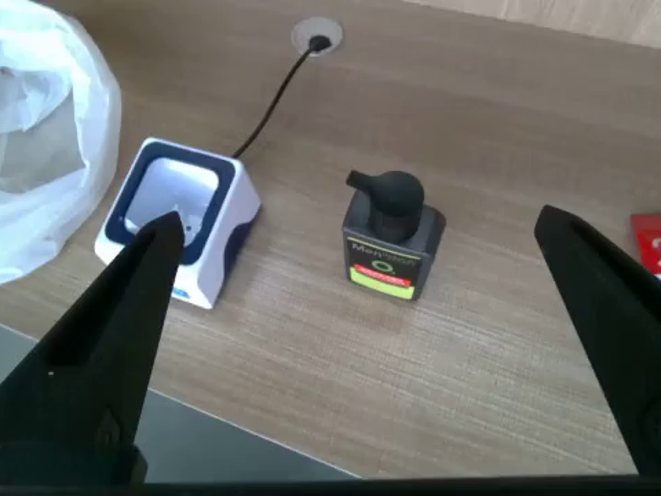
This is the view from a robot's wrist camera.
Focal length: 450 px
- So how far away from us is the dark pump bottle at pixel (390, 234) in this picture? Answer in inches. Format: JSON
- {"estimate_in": 11.0}
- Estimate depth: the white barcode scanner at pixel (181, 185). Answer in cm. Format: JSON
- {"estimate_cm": 35.8}
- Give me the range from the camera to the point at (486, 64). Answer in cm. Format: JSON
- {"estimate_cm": 47.1}
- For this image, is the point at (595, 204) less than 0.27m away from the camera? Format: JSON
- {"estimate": false}
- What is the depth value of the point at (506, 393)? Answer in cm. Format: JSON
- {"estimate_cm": 34.0}
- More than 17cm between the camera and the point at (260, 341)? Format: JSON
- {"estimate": true}
